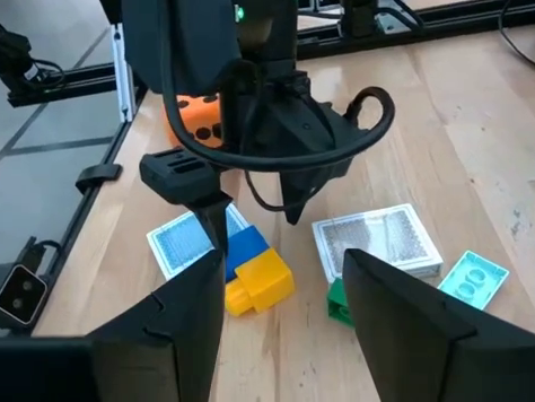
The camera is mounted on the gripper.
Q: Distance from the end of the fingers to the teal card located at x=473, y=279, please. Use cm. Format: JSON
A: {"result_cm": 23.6}
